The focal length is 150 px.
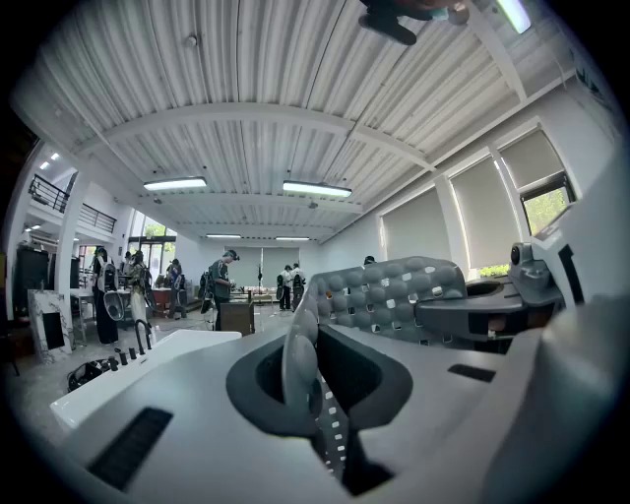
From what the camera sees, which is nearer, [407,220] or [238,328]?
[238,328]

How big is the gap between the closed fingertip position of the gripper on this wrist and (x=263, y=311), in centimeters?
510.4

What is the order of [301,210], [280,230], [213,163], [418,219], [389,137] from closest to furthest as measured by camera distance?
[389,137] < [213,163] < [418,219] < [301,210] < [280,230]

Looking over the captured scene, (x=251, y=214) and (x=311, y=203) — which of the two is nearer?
(x=311, y=203)

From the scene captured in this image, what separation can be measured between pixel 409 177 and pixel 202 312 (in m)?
4.350

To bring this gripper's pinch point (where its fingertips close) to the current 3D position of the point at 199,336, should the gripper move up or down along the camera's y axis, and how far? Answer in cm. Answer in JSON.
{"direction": "down", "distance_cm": 80.1}

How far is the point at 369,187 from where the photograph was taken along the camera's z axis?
9.315 ft

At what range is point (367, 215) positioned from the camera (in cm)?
376.5

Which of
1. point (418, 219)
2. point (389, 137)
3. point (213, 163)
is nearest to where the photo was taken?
point (389, 137)

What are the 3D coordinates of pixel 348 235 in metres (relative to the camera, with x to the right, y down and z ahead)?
(1.112, -0.539, 4.609)

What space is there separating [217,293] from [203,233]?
320.2 cm

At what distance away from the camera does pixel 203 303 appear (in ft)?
7.154

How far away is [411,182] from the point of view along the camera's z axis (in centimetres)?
236.8

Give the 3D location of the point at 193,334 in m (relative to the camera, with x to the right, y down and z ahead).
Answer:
(-1.254, 0.852, 1.202)

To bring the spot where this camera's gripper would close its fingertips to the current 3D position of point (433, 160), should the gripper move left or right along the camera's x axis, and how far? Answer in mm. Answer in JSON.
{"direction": "right", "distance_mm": 1831}

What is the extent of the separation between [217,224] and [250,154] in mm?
3265

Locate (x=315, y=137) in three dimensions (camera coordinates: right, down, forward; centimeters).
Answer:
(2.6, -153.2, 169.3)

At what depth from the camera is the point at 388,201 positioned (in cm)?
303.6

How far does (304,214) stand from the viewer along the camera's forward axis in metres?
4.092

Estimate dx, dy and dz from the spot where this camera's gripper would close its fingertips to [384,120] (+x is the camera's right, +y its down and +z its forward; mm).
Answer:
(864, -1686, 1273)

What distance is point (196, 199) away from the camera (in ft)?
8.419

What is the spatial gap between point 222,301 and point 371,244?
3.487 metres

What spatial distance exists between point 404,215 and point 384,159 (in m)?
1.241

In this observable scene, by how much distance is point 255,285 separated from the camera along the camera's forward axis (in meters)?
4.964

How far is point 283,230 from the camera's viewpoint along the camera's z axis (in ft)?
15.568

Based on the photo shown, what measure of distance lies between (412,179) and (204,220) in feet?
17.354

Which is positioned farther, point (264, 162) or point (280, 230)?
point (280, 230)
